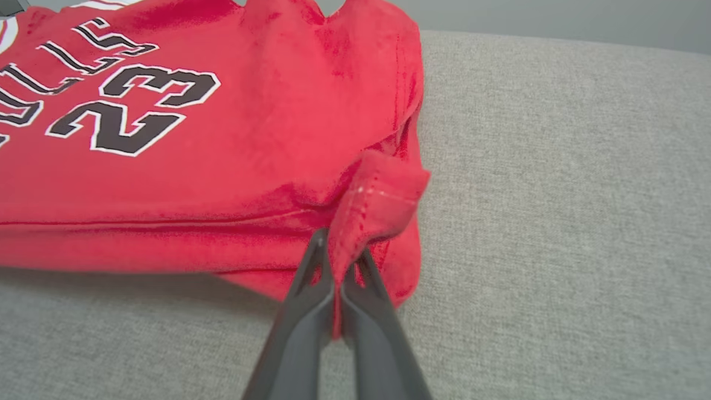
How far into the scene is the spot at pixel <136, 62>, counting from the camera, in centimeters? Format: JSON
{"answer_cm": 25.0}

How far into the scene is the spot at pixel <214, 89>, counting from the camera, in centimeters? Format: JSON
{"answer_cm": 22.1}

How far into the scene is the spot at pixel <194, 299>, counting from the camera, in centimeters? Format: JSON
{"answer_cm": 14.5}

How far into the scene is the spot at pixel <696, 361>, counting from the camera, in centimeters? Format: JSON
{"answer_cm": 13.8}

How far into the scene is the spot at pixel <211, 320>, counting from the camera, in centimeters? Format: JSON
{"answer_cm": 14.1}

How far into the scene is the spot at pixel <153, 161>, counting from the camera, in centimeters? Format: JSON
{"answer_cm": 17.8}

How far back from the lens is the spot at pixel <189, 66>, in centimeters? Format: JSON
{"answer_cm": 24.4}

